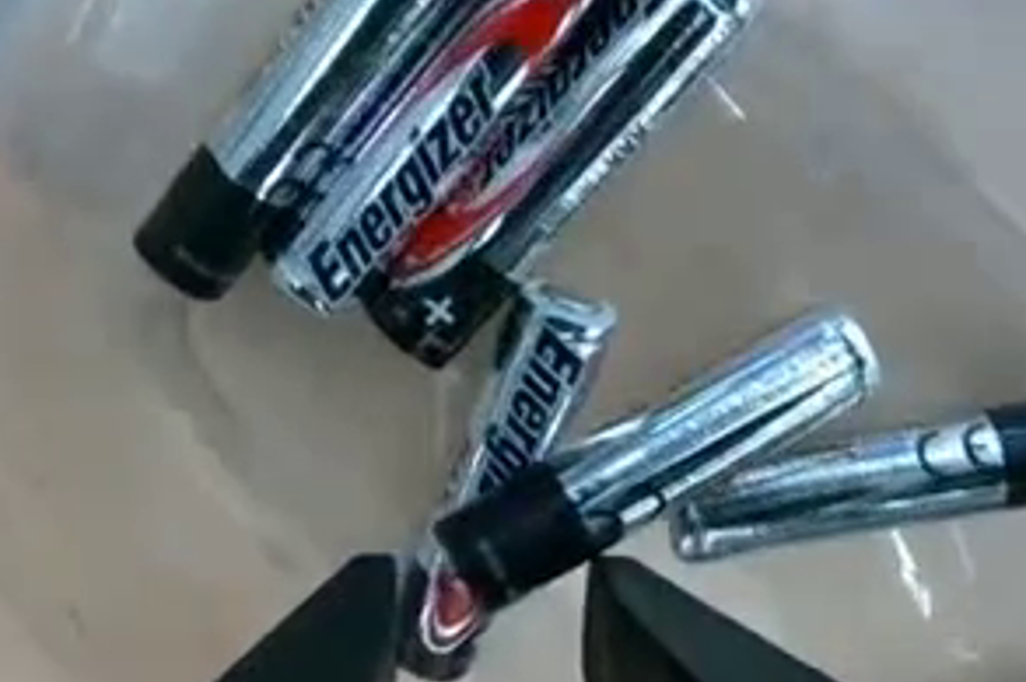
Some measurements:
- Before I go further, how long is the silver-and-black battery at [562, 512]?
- 46 mm
